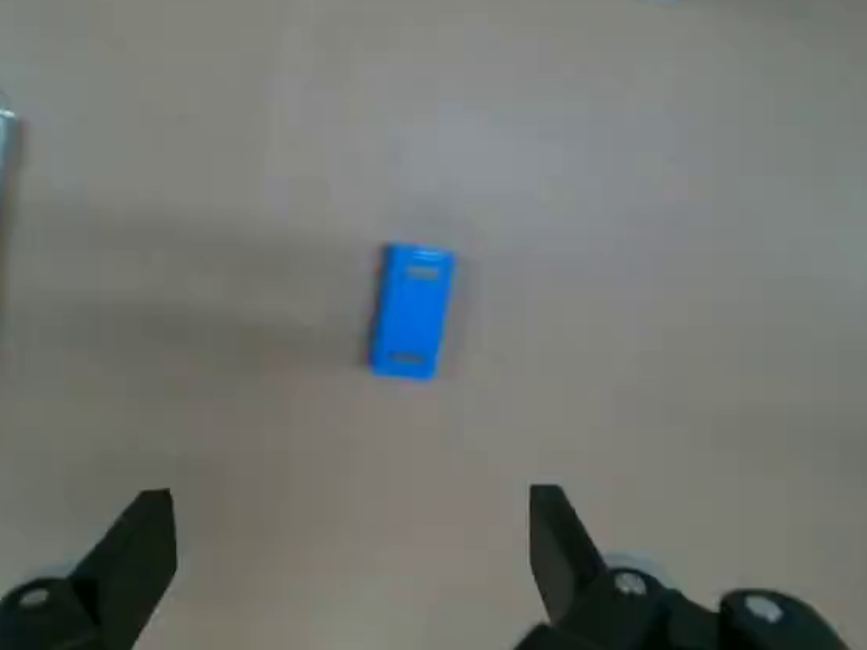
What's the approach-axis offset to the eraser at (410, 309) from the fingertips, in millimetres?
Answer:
339
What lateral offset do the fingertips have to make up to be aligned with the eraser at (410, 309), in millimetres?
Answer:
right 24
